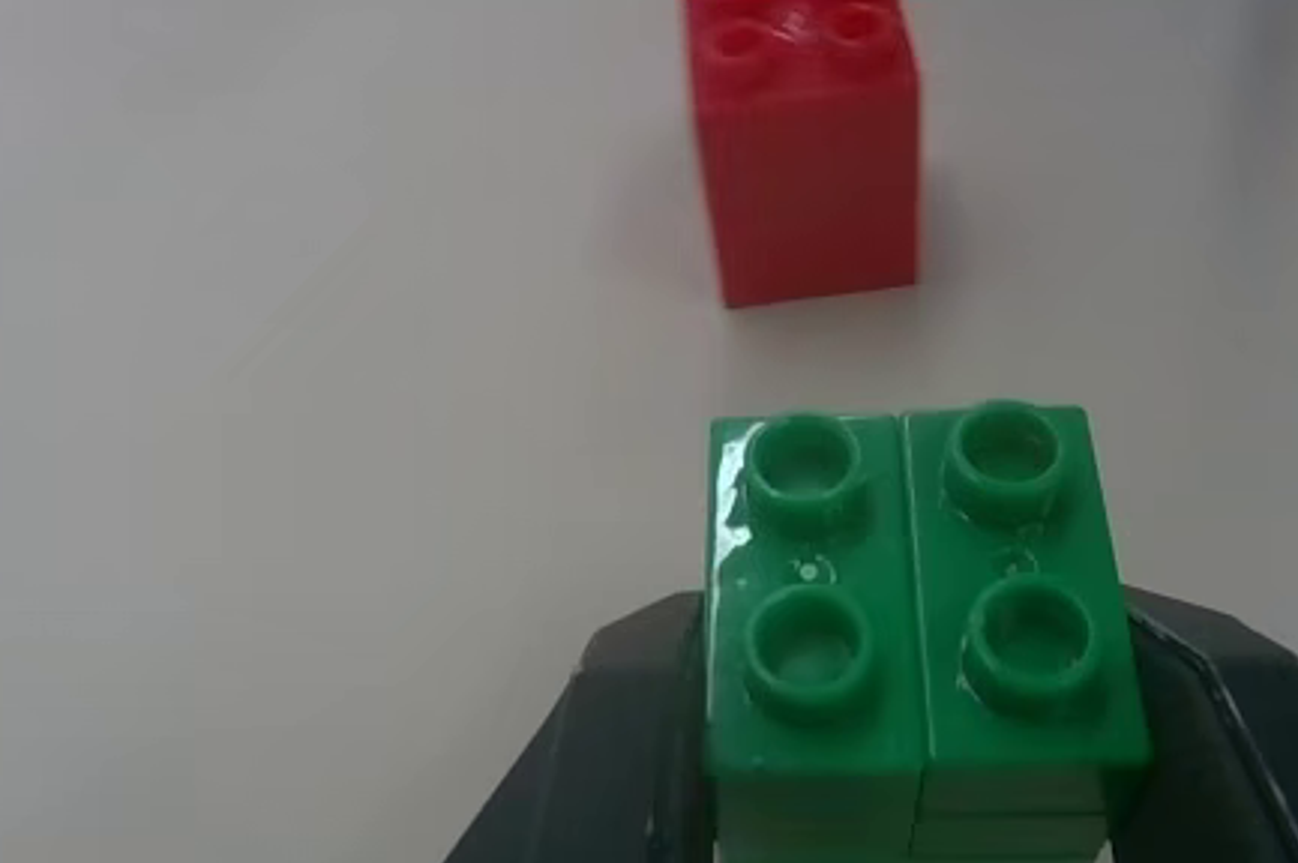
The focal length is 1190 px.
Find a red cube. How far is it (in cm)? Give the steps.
Position in the image: (807, 103)
Edges: (697, 137), (919, 107)
Apparent size = sqrt((919 - 697)^2 + (137 - 107)^2) = 224 px
Real size ≈ 2.9 cm
Distance = focal length * real size / apparent size = 1190 * 2.9 / 224 = 15.4 cm
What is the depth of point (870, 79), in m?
0.151
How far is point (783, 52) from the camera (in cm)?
15.5
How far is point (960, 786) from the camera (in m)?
0.081
